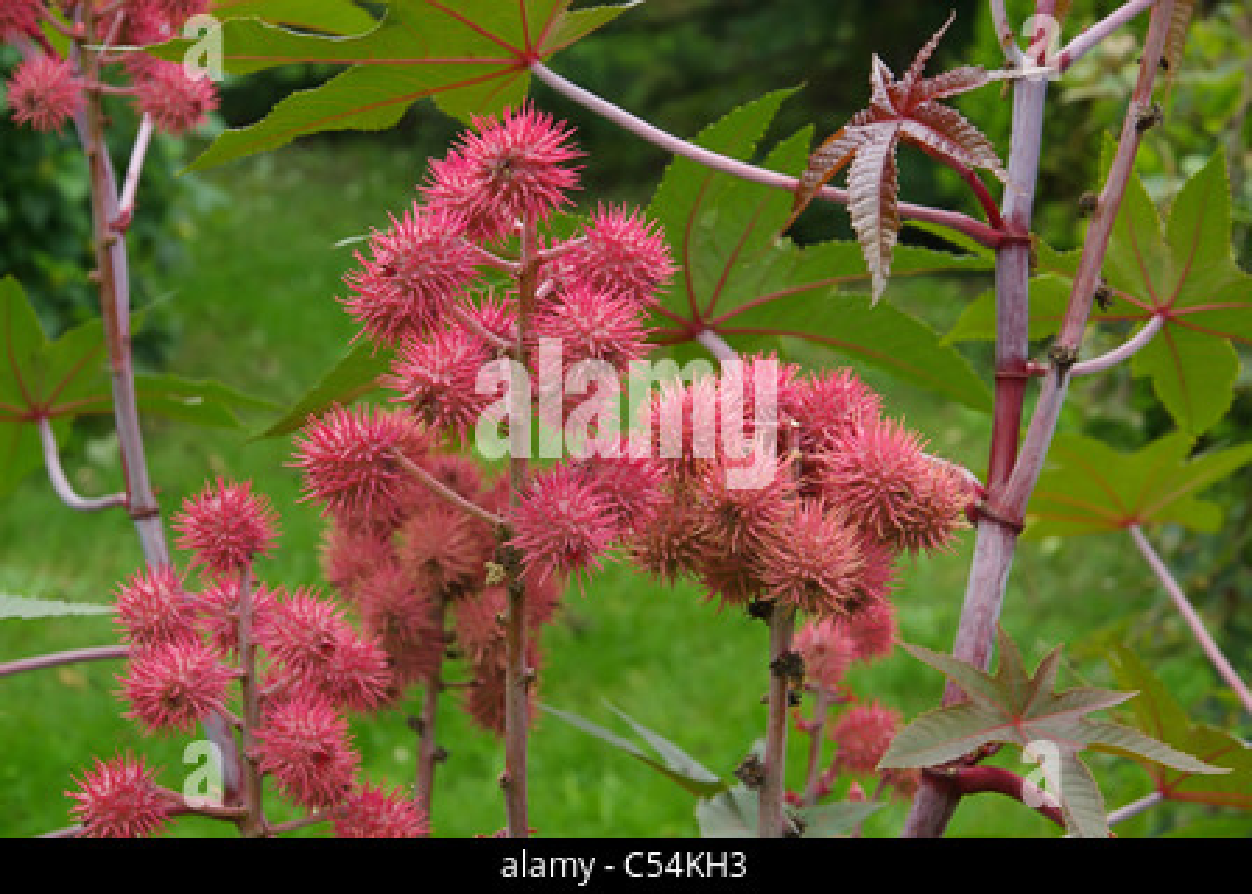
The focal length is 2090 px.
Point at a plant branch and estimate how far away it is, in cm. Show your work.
Pixel: (515, 579)
Opposite edges: (515, 836), (526, 222)
Span in the image = √((526 − 515)² + (836 − 222)²) = 614 px
Real span ≈ 12.1 cm
Distance from the camera = focal length × real span / span in the image = 2090 × 12.1 / 614 = 41.2 cm
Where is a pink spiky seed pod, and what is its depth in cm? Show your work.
Pixel: (507, 171)
Opposite edges: (434, 205), (571, 138)
Span in the image = √((571 − 434)² + (205 − 138)²) = 153 px
Real span ≈ 3.0 cm
Distance from the camera = focal length × real span / span in the image = 2090 × 3.0 / 153 = 41.0 cm
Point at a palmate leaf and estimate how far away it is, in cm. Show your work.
Pixel: (789, 272)
Opposite edges: (660, 185), (987, 403)
Span in the image = √((987 − 660)² + (403 − 185)²) = 393 px
Real span ≈ 9.9 cm
Distance from the camera = focal length × real span / span in the image = 2090 × 9.9 / 393 = 52.6 cm
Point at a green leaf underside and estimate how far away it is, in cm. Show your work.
Pixel: (1032, 730)
Opposite edges: (906, 649), (1222, 772)
Span in the image = √((1222 − 906)² + (772 − 649)²) = 339 px
Real span ≈ 6.8 cm
Distance from the camera = focal length × real span / span in the image = 2090 × 6.8 / 339 = 41.9 cm
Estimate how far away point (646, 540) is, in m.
0.424
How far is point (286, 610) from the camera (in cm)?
45.6
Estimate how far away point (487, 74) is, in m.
0.467
